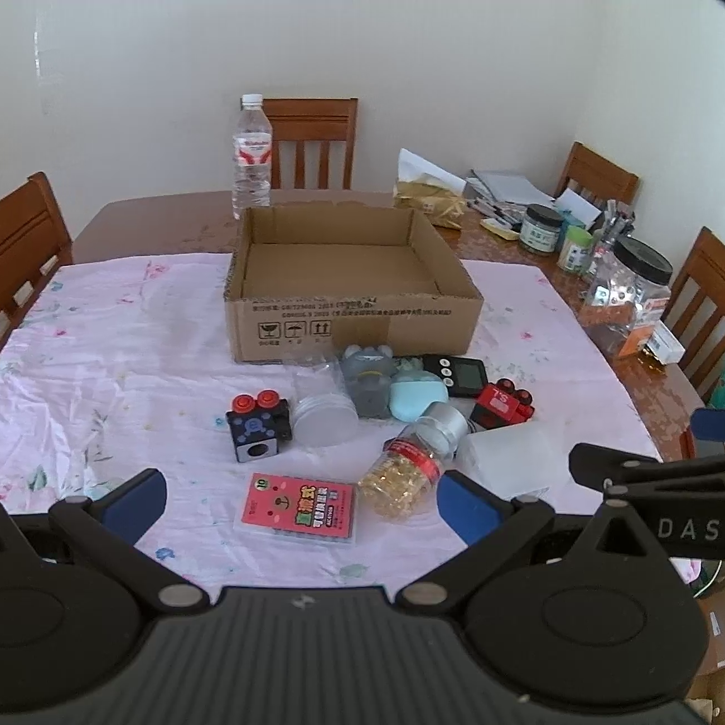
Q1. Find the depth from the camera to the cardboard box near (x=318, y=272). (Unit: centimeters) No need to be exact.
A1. 52 centimeters

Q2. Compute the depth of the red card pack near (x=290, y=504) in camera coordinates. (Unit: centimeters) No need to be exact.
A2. 29 centimeters

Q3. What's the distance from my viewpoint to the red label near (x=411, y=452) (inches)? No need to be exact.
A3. 11 inches

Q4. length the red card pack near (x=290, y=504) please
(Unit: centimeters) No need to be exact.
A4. 8 centimeters

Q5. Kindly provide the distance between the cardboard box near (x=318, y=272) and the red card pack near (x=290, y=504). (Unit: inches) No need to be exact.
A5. 13 inches

